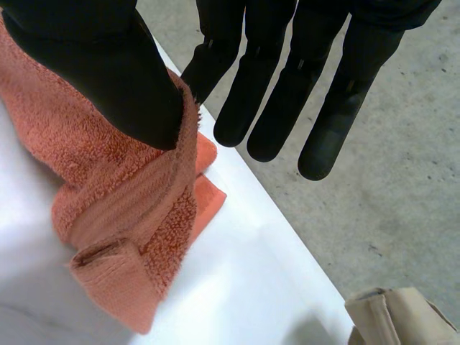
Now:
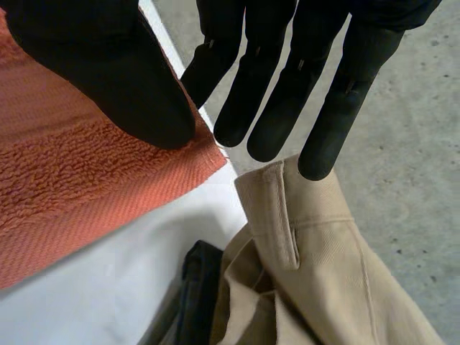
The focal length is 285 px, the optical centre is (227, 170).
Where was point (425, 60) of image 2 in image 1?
out of view
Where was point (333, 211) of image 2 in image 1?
[435, 336]
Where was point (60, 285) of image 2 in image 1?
out of view
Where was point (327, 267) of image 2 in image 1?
out of view
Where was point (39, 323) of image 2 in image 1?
out of view
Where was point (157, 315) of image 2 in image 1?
out of view
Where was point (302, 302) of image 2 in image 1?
out of view
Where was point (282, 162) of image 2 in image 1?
[383, 296]
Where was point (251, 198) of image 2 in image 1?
[365, 323]
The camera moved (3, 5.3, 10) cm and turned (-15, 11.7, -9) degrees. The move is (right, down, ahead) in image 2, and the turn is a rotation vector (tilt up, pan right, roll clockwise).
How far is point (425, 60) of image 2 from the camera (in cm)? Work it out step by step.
Match in image 1: out of view, so can't triangulate
Depth by eye ≈ 42.1 cm
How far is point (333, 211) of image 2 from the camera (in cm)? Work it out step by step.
Match in image 1: (435, 336)
Lens distortion: small
With the camera's turn undone = (435, 336) rotated by (15, -11.7, 9) degrees = (323, 256)
Disparity in y = 256 - 211 = 45 px
Pixels from centre = 256 - 170 = 86 px
Depth = (focal length × move down - pixels from centre × move ahead) / disparity = (285 × 5.3 - 86 × 10) / 45 = (1510.5 - 860) / 45 = 650.5 / 45 = 14.5 cm
